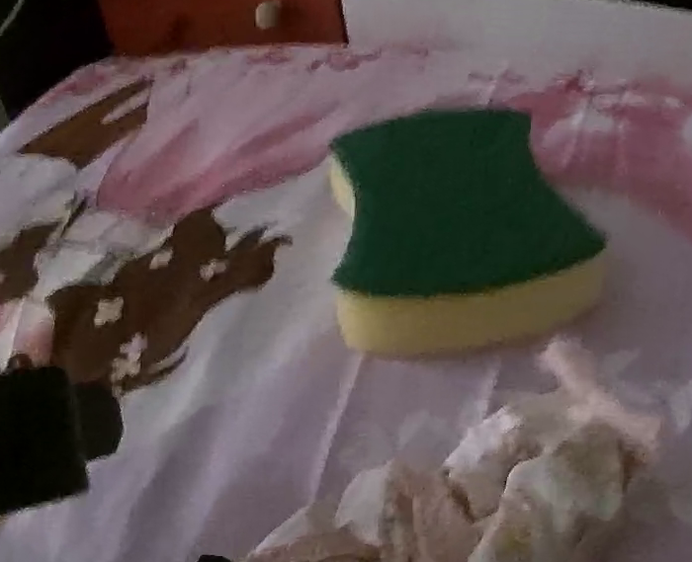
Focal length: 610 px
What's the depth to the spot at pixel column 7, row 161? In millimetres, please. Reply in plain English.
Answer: It's roughly 345 millimeters from the lens.
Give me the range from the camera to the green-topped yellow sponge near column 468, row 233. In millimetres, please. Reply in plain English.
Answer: The camera is 166 millimeters from the green-topped yellow sponge near column 468, row 233.
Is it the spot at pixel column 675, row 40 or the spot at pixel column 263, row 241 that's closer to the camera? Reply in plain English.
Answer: It looks like the spot at pixel column 263, row 241 is nearer.
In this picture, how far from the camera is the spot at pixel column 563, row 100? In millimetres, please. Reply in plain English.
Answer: Looks like 279 millimeters.
